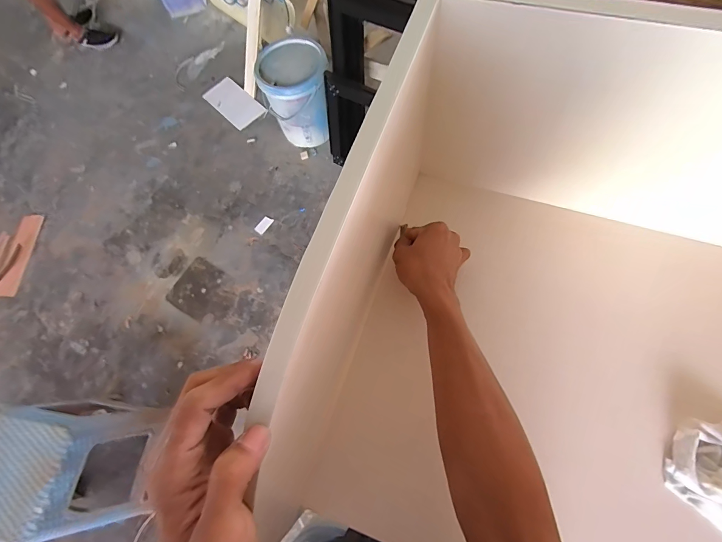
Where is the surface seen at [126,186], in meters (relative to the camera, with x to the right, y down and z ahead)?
(-1.114, -0.399, 1.663)

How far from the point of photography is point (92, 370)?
1.427 metres

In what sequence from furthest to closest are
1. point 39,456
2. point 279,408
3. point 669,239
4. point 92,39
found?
point 92,39 > point 39,456 > point 669,239 > point 279,408

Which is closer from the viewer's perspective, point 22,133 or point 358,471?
point 358,471

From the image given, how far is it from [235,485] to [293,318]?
0.321ft

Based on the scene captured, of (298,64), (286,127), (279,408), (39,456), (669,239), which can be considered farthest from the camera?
(286,127)

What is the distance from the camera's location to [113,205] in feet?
5.398

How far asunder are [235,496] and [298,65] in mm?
1541

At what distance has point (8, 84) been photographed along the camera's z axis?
190.4 centimetres

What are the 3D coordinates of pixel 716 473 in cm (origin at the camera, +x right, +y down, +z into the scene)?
(39.3, 22.3, 38.7)

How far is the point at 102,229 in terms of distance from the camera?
161.1 cm

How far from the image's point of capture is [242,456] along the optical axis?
20.1cm

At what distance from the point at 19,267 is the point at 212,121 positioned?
3.848 feet

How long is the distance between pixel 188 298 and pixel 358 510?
1.275 metres

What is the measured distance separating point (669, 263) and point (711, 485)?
322mm

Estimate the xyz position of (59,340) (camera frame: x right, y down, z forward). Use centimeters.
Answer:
(-131.8, 30.4, 153.1)

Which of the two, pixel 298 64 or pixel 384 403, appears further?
pixel 298 64

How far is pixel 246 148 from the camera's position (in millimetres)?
1734

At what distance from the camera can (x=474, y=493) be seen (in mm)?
309

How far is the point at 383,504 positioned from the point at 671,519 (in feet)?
1.255

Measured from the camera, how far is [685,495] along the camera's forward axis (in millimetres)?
394

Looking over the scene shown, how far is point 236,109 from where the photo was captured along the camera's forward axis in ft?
5.845

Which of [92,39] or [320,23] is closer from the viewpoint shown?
[320,23]
